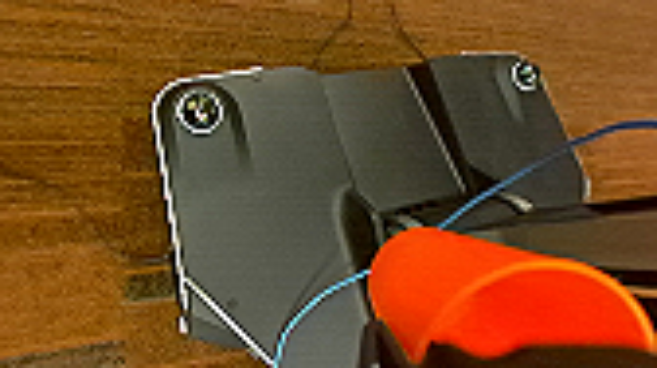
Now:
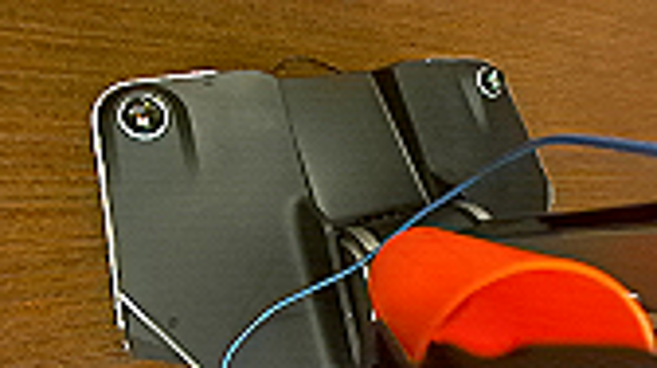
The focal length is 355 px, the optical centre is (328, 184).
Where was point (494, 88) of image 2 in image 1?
[529, 82]
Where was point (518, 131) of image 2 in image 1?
[553, 123]
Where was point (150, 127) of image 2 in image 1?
[207, 121]
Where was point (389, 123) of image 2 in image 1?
[424, 115]
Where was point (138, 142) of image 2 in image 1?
[196, 135]
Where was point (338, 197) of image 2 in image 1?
[381, 188]
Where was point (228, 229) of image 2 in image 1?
[280, 217]
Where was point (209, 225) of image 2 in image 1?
[262, 214]
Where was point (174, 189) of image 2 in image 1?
[228, 180]
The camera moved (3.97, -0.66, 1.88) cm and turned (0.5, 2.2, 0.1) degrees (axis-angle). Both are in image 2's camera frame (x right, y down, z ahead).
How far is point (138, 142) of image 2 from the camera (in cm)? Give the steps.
Match in image 1: (196, 135)
Lens distortion: small
Corrected for the turn = (196, 135) rotated by (-0.5, -2.2, -0.1) degrees = (180, 138)
Disparity in x = 180 - 138 = 42 px
Pixels from centre = 180 - 328 = -148 px
Depth = (focal length × move right - pixels from centre × move ahead) / disparity = (355 × 3.97 - (-148) × 1.88) / 42 = (1409.35 - (-278.24)) / 42 = 1687.59 / 42 = 40.2 cm
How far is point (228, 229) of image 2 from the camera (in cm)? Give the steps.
Match in image 1: (280, 217)
Lens distortion: small
Corrected for the turn = (280, 217) rotated by (-0.5, -2.2, -0.1) degrees = (266, 220)
Disparity in x = 266 - 228 = 38 px
Pixels from centre = 266 - 328 = -62 px
Depth = (focal length × move right - pixels from centre × move ahead) / disparity = (355 × 3.97 - (-62) × 1.88) / 38 = (1409.35 - (-116.56)) / 38 = 1525.91 / 38 = 40.2 cm
